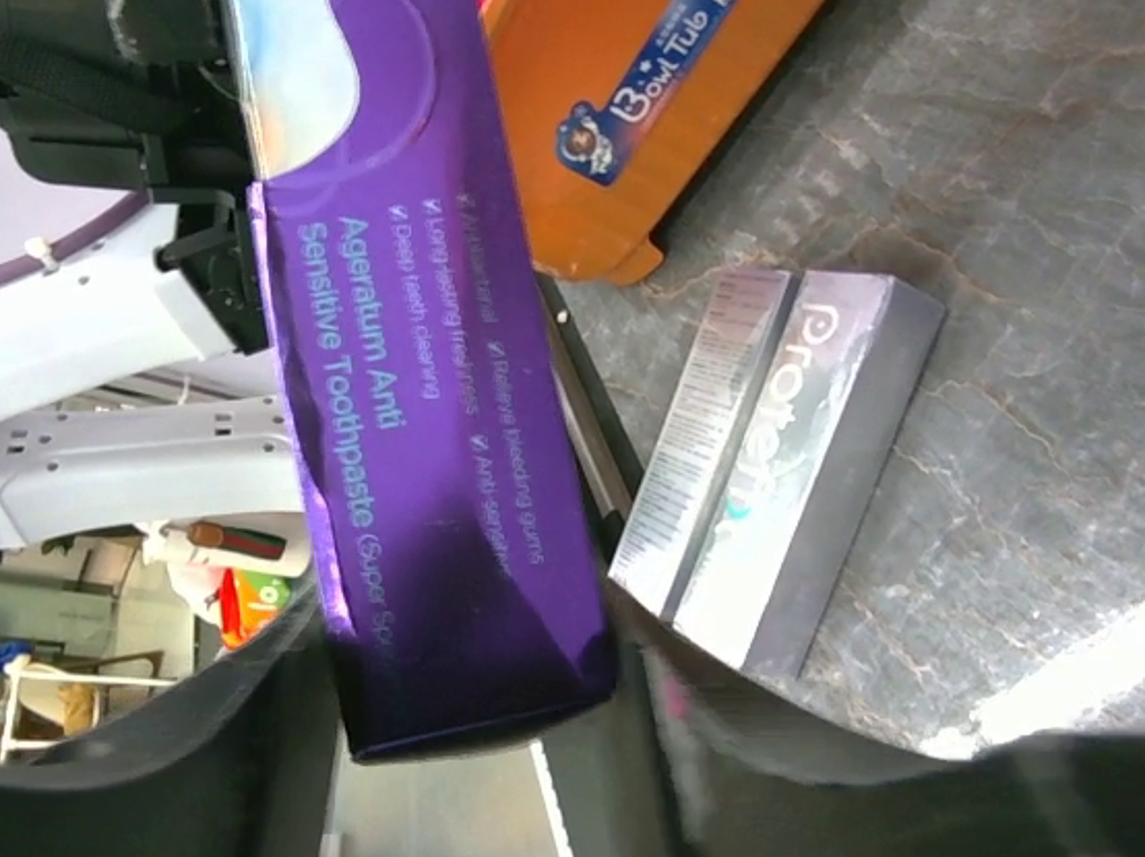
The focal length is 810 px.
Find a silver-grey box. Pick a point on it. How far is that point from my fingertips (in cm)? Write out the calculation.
Where the fingertips would meet: at (469, 593), depth ≈ 14.9 cm
Silver-grey box: at (858, 339), depth ≈ 31.5 cm
Forward = object depth - fingertip depth = 31.5 - 14.9 = 16.6 cm
Right of the fingertips ≈ 15.1 cm
Down from the fingertips ≈ -7.6 cm
Distance = √(forward² + right² + down²) = √(16.6² + 15.1² + (-7.6)²) = 23.7 cm
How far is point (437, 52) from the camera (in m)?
0.120
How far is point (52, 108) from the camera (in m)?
0.267
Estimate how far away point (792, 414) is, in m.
0.336
